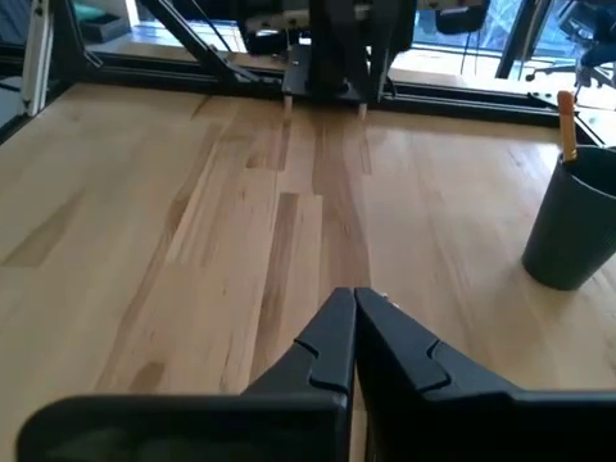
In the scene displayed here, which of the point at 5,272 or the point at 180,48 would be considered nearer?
the point at 5,272

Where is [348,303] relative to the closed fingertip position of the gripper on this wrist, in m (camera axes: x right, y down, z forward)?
(-0.005, -0.002, -0.017)

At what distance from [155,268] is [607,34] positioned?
329.4 centimetres

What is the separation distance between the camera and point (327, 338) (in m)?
0.074

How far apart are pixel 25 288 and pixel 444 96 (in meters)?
0.593

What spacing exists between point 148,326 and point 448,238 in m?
0.280

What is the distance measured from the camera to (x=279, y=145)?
51.2 centimetres

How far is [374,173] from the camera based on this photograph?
1.576 ft

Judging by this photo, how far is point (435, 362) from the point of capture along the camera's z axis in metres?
0.064

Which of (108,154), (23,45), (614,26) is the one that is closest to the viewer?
(108,154)

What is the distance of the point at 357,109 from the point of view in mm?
603

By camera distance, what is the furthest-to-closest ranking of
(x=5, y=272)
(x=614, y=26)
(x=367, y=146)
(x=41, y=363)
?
1. (x=614, y=26)
2. (x=367, y=146)
3. (x=5, y=272)
4. (x=41, y=363)

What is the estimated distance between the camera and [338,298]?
9.6 centimetres

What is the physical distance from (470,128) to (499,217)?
205mm

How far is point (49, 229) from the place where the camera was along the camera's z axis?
37.3 centimetres

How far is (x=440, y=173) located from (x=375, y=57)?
9.85 inches

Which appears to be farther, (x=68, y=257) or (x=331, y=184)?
(x=331, y=184)

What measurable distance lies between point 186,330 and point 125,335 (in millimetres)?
42

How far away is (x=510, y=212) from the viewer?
1.452 ft

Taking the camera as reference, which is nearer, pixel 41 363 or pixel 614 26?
pixel 41 363

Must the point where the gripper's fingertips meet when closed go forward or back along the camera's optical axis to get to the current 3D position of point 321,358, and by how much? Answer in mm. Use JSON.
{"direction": "back", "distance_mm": 43}

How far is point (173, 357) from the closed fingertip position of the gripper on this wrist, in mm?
219

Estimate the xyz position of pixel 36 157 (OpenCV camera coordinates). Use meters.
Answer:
(-0.293, -0.080, 0.455)

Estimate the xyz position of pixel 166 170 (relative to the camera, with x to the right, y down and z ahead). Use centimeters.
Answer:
(-15.4, -6.6, 45.5)

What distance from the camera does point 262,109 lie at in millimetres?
584

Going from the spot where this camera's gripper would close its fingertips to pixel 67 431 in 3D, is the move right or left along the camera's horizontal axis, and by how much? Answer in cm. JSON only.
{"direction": "left", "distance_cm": 3.4}

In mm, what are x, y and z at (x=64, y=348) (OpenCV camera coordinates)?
(-166, 80, 286)
